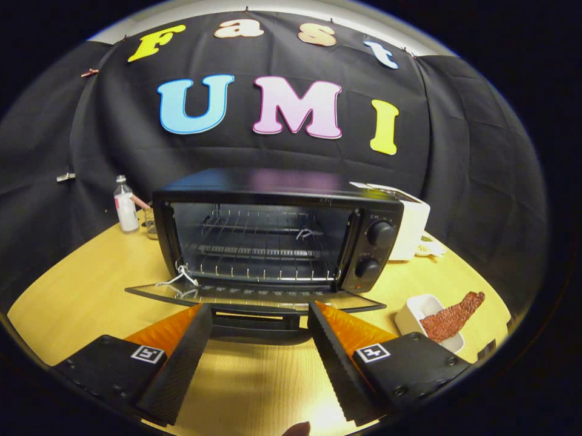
Query: The white appliance @ [410, 226] and the point at [327, 151]: which of them is farther from the lens?
Result: the point at [327, 151]
